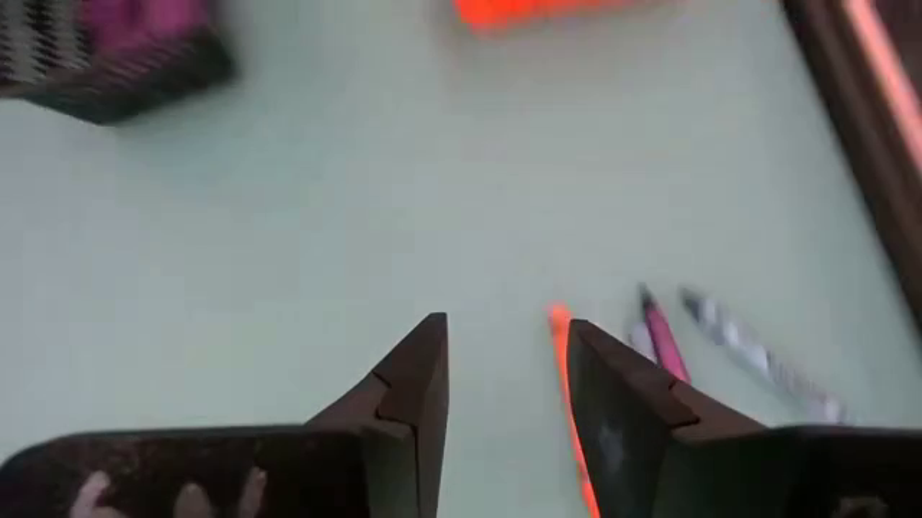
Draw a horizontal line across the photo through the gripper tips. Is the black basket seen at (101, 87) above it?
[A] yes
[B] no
A

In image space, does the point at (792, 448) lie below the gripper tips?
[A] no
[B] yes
B

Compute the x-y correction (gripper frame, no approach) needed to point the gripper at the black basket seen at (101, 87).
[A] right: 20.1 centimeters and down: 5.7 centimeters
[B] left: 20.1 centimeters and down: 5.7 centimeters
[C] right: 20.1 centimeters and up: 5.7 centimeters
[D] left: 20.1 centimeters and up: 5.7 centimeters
D

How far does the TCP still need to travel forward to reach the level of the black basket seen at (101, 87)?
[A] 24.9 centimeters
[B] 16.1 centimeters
B

